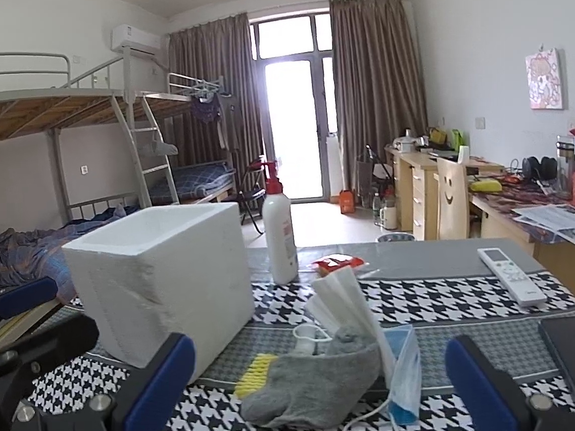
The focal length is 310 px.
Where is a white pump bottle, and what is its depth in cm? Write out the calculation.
Location: (281, 232)
Edge pixels: (270, 162), (285, 284)
Span in pixels = √((285 − 270)² + (284 − 162)²) = 123 px
Real span ≈ 19.8 cm
Distance from the camera = focal length × real span ÷ span in pixels = 310 × 19.8 ÷ 123 = 49.9 cm
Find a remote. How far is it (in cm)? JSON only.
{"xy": [511, 275], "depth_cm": 41.9}
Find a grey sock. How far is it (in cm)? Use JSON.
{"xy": [313, 389], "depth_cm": 24.2}
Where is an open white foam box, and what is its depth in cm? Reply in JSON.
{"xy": [162, 282], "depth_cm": 26.1}
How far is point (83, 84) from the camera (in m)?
1.939
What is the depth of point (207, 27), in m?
3.269
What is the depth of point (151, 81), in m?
3.266
